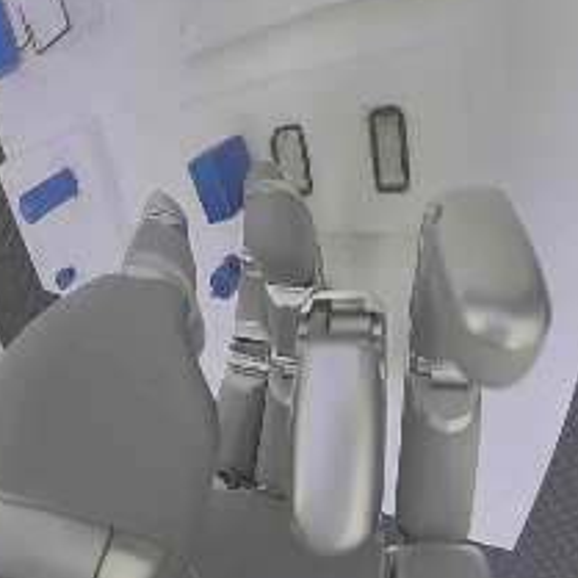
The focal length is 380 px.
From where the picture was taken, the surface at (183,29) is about 0.132 m away.
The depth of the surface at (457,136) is 0.113 m.
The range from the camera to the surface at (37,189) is 0.173 m.
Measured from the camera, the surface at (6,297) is 0.384 m away.
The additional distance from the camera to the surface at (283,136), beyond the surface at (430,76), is 0.029 m.
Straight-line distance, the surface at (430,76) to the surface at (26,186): 0.261 m.
